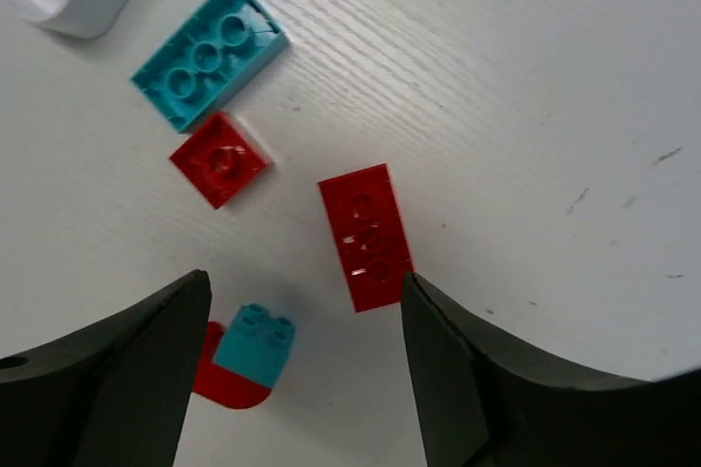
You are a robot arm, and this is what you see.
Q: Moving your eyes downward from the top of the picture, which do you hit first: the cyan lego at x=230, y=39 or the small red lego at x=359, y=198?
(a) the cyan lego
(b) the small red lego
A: (a) the cyan lego
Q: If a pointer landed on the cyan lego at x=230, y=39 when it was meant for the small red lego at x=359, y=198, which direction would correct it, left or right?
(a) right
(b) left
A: (a) right
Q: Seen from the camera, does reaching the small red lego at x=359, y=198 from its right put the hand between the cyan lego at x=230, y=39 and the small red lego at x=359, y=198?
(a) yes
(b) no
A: (b) no
